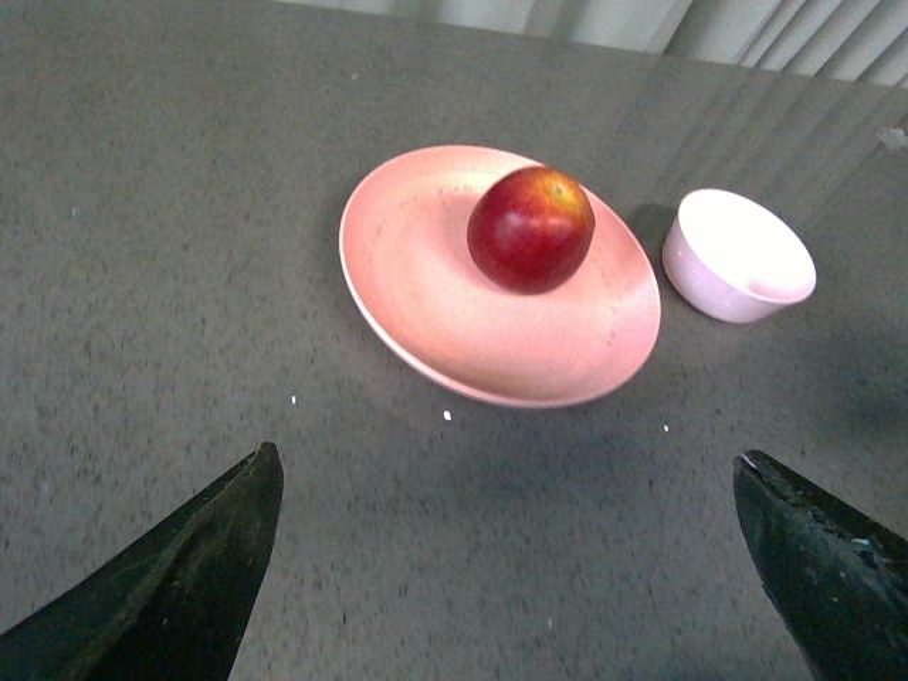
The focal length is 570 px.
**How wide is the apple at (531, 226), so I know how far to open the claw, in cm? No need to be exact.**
8 cm

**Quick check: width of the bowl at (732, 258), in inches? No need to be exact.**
4 in

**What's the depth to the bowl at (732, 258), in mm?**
471 mm

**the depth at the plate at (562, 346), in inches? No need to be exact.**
14 in

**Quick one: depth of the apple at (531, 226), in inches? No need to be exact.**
14 in

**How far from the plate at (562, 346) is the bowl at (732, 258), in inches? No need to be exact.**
8 in

